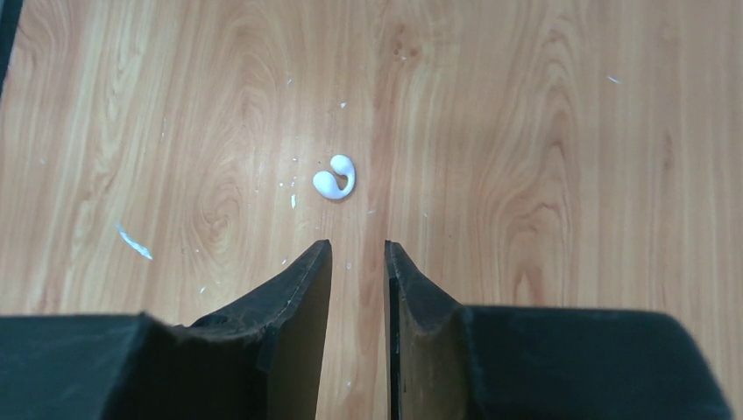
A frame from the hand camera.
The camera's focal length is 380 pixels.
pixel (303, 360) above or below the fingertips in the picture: below
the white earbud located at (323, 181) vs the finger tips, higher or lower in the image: higher
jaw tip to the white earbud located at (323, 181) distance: 9 cm
